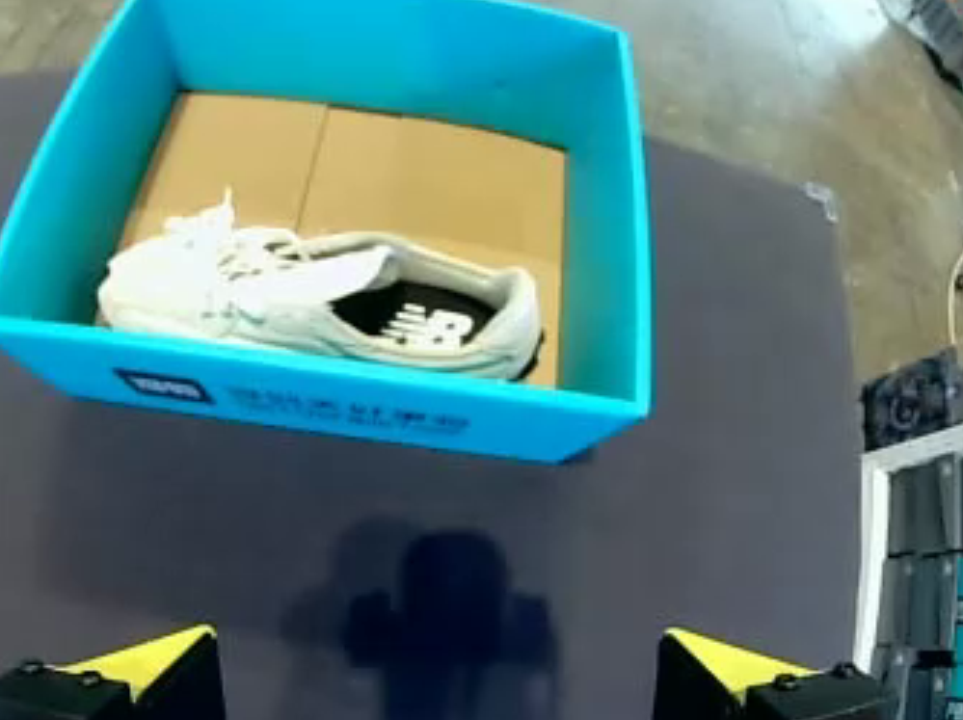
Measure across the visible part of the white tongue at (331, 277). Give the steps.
Real size ≈ 8.5 cm
Edges: (239, 296), (390, 266)
Size in pixels = √((390 − 239)² + (296 − 266)²) = 154 px
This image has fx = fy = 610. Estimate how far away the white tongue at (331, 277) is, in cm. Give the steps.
Distance = focal length × real size ÷ size in pixels = 610 × 8.5 ÷ 154 = 33.7 cm
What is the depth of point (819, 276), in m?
0.52
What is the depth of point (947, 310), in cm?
162.1
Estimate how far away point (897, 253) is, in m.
1.63
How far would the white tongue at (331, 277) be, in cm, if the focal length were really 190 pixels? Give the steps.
Distance = focal length × real size ÷ size in pixels = 190 × 8.5 ÷ 154 = 10.5 cm
